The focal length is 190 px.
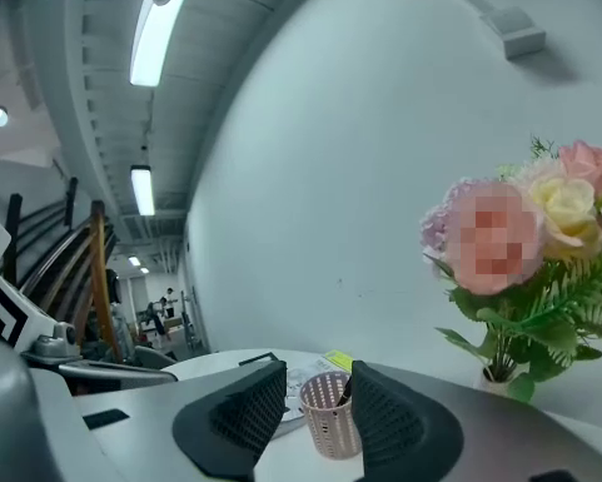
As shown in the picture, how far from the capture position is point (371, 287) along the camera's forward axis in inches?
15.39

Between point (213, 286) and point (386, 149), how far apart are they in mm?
1703

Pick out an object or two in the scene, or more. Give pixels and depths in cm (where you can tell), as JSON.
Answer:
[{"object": "marker", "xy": [347, 389]}, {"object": "pen holder", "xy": [331, 413], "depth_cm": 16.6}]

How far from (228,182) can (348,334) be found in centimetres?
110.1

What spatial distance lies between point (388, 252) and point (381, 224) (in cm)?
6.0

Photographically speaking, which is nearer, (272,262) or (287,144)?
(287,144)

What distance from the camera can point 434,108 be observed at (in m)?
0.274

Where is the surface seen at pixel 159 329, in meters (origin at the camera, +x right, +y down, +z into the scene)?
(-3.372, 1.954, 3.610)

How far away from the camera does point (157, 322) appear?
142.30 inches

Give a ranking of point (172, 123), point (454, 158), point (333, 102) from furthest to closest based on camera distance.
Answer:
point (172, 123) > point (333, 102) > point (454, 158)

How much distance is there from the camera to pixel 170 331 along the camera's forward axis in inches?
145.94

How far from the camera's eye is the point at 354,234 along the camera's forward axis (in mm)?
427

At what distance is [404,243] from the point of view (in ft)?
1.091

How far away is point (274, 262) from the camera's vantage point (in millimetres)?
721

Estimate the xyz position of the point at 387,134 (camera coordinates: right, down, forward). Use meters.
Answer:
(0.175, -0.228, 0.355)

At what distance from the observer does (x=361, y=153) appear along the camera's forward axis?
0.409 meters

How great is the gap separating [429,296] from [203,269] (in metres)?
2.162

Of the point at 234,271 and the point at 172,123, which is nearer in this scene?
the point at 234,271
